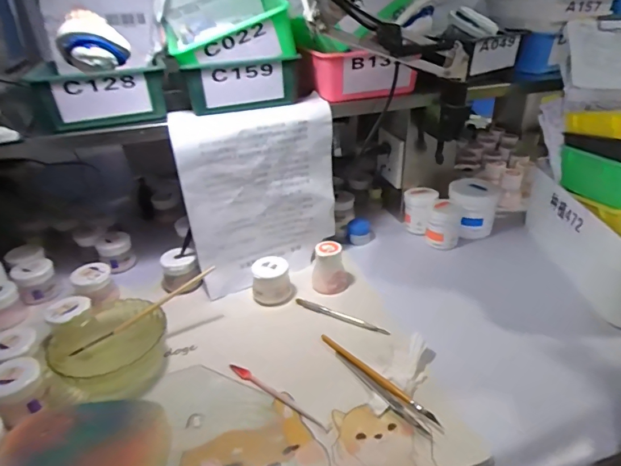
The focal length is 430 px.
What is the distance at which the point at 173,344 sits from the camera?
537 mm

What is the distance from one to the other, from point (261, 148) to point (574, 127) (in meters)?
0.438

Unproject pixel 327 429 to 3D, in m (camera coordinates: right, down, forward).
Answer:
(0.017, 0.193, 0.418)

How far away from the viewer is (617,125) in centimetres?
49.0

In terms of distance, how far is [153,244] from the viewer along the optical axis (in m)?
0.726

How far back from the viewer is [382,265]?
0.664 m

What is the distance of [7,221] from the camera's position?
76.3cm

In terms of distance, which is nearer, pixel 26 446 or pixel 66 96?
pixel 26 446

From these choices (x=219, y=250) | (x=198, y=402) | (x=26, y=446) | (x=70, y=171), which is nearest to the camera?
(x=26, y=446)

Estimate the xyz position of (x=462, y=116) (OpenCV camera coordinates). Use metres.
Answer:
(0.223, -0.171, 0.626)

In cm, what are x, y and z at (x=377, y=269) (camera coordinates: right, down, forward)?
(10.3, 5.5, 65.4)

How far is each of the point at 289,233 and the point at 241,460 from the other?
333 mm

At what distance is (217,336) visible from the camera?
1.785 feet

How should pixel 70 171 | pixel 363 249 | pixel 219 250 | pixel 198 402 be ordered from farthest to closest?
pixel 70 171 → pixel 363 249 → pixel 219 250 → pixel 198 402

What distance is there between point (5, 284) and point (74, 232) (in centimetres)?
20.1

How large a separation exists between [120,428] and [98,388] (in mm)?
85

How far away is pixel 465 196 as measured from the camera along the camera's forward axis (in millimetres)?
695

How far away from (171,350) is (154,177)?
478 millimetres

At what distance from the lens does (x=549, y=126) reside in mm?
645

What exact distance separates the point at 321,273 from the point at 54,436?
1.156ft

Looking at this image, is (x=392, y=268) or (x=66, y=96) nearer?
(x=66, y=96)

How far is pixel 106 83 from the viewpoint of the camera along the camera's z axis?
52.0cm

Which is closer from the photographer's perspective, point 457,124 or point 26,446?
point 26,446
